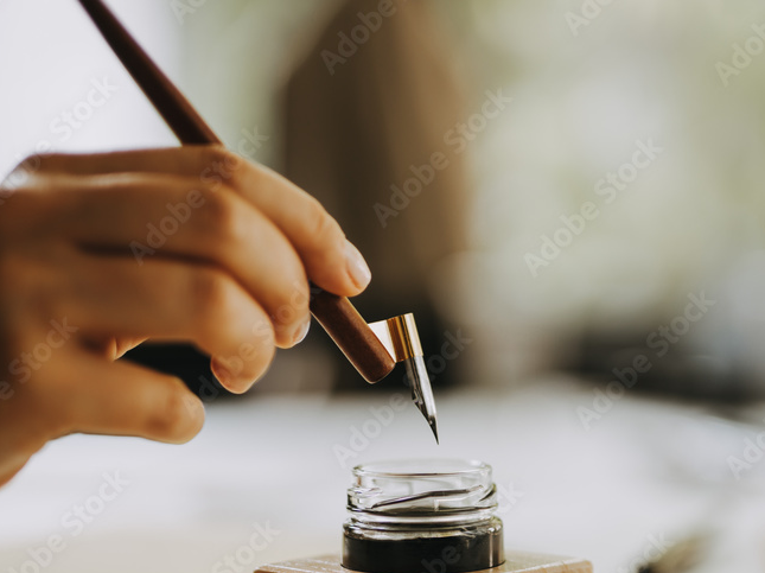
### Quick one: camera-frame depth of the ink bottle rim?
approx. 391 millimeters

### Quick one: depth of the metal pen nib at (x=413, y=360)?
approx. 404 millimeters

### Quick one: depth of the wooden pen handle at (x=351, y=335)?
approx. 392 millimeters

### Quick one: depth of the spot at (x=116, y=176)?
approx. 365 millimeters

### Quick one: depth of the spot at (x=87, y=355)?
approx. 367 millimeters

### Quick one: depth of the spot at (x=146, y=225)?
approx. 358 millimeters

